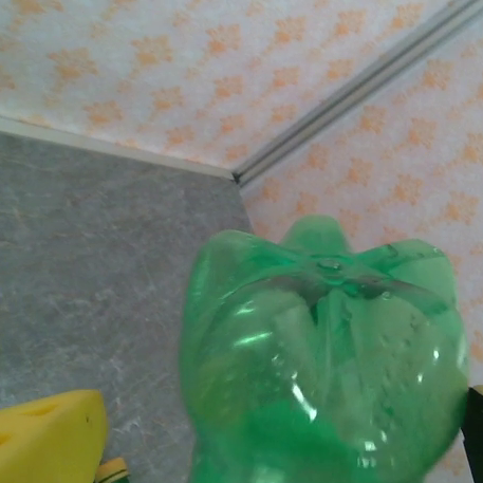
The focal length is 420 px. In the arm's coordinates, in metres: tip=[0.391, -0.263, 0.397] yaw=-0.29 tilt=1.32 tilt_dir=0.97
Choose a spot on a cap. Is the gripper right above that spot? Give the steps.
Cap: pixel (113, 470)
Spot straight below the gripper: (281, 408)
Gap right in the picture ≈ 0.154 m (measured parallel to the ground, though from here the point appears left of the landing spot)
Gap up in the picture ≈ 0.072 m (measured parallel to the ground, though from here the point appears below the landing spot)
Picture right, in the arm's axes = (cos(yaw), sin(yaw)) = (cos(-0.29), sin(-0.29)) = (0.958, -0.286)
Picture up, in the arm's axes = (-sin(yaw), cos(yaw)) = (0.286, 0.958)
Move = gap right * picture right + gap up * picture up = 0.154 * (0.958, -0.286) + 0.072 * (0.286, 0.958) = (0.168, 0.025) m
New position = tip + move = (0.391, -0.263) + (0.168, 0.025) = (0.559, -0.238) m
Length of the move = sqrt(0.168^2 + 0.025^2) = 0.170 m
Lined up (within 0.02 m)? 0.170 >= 0.02, so no
